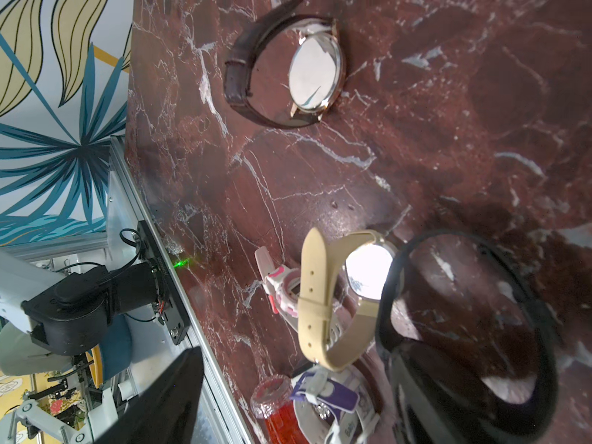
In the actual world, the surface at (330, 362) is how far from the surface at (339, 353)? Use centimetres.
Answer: 0.9 centimetres.
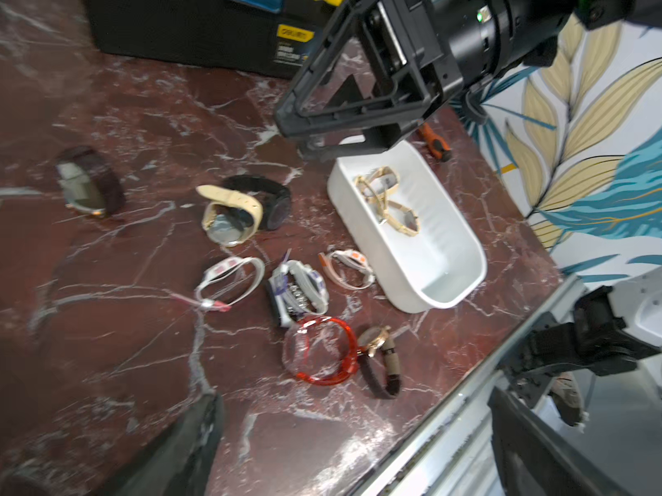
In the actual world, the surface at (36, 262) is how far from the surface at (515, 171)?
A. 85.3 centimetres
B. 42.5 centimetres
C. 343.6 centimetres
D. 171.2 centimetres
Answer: A
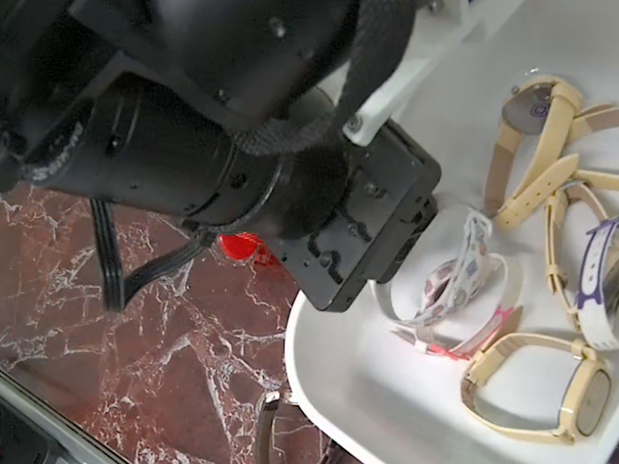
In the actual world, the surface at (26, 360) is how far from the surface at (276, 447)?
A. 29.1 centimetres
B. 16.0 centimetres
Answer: A
